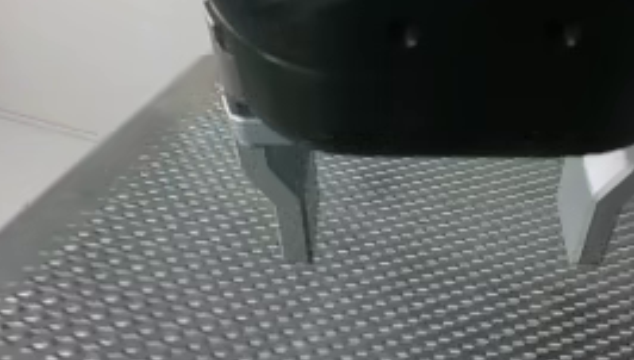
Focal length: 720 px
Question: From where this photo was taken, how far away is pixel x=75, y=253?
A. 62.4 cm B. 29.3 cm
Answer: A

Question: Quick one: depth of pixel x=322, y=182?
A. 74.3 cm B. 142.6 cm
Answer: A

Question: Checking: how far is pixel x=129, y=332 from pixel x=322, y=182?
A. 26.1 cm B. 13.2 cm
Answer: A

